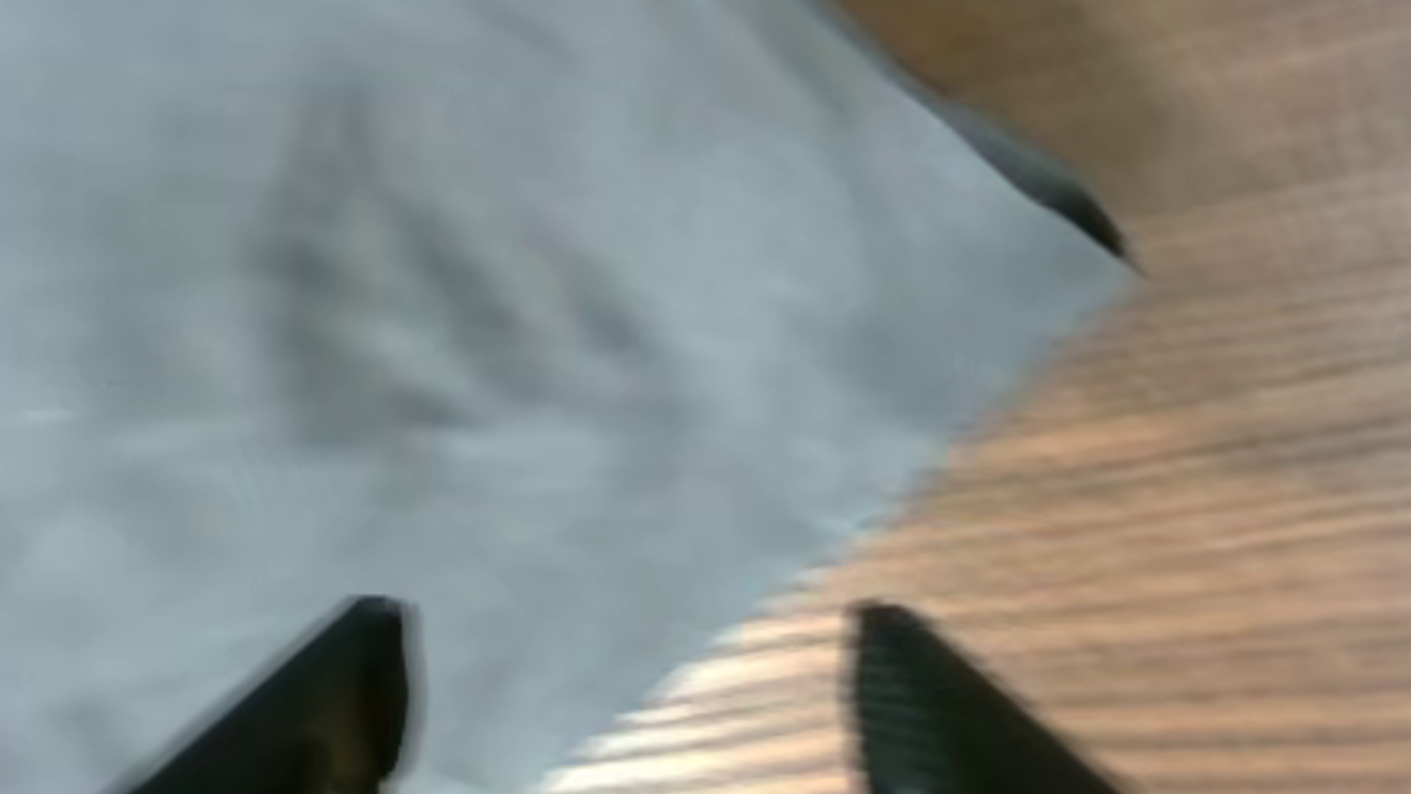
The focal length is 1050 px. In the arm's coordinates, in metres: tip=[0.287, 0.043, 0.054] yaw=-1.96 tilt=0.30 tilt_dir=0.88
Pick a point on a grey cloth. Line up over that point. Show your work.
Grey cloth: at (294, 220)
Where the gripper would land: (752, 368)
Offset right in the picture ≈ -0.074 m
Offset up in the picture ≈ 0.015 m
Picture right, in the arm's axes = (cos(yaw), sin(yaw)) = (cos(-1.96), sin(-1.96)) = (-0.379, -0.925)
Picture up, in the arm's axes = (-sin(yaw), cos(yaw)) = (0.925, -0.379)
Move = offset right × picture right + offset up × picture up = -0.074 × (-0.379, -0.925) + 0.015 × (0.925, -0.379) = (0.042, 0.063) m
New position = tip + move = (0.287, 0.043) + (0.042, 0.063) = (0.329, 0.106) m
Distance to move = √(0.042² + 0.063²) = 0.076 m
Lined up to begin with (within 0.02 m)? 0.076 ≥ 0.02, so no
